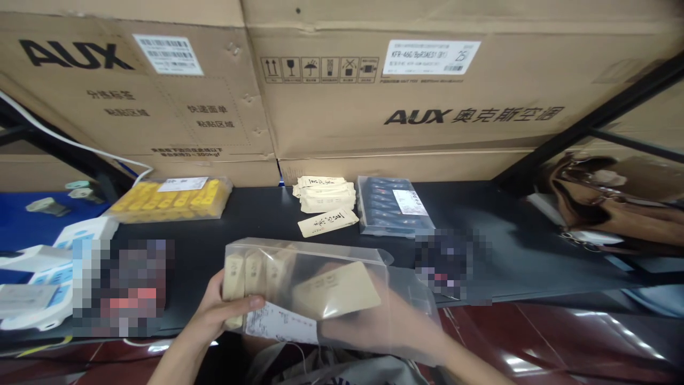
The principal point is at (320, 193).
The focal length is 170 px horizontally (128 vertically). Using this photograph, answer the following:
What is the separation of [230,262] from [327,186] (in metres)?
0.30

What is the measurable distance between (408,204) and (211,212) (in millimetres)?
467

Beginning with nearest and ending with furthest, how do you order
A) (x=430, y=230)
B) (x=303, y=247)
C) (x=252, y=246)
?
(x=252, y=246)
(x=303, y=247)
(x=430, y=230)

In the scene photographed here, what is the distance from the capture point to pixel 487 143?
42.8cm

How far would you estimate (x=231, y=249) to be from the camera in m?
0.23

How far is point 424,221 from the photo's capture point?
1.211 ft

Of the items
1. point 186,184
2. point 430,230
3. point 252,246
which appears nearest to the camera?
point 252,246

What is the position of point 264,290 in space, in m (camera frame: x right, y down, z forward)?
(-0.073, 0.169, 0.221)

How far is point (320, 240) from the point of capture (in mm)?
371

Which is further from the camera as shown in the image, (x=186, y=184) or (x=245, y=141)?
(x=186, y=184)

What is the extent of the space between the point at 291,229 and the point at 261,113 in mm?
323

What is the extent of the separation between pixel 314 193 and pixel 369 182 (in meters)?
0.16

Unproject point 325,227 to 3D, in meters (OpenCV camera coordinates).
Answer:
(0.012, 0.104, 0.389)

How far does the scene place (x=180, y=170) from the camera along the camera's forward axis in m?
0.43

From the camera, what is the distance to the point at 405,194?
425mm

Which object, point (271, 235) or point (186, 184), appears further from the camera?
point (186, 184)

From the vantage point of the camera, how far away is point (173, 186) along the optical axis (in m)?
0.42

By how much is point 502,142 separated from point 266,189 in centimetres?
65.2

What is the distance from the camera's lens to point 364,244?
1.180ft

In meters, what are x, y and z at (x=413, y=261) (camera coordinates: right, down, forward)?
(0.196, 0.188, 0.352)

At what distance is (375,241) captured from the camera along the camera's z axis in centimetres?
36.8

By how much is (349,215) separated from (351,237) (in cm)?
6.7

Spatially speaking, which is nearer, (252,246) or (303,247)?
(252,246)
